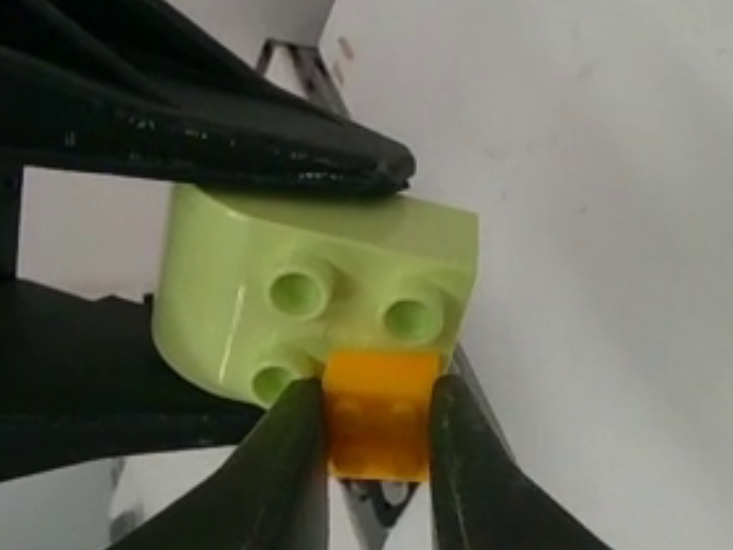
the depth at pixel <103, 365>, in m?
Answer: Around 0.167 metres
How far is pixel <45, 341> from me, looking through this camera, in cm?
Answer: Around 17.4 centimetres
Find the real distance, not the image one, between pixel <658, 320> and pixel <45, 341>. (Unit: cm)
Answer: Around 30.2 centimetres
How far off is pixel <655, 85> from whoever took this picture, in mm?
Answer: Around 433 millimetres
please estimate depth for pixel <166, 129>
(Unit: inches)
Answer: Around 5.6 inches
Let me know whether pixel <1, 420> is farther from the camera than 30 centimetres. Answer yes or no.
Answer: No
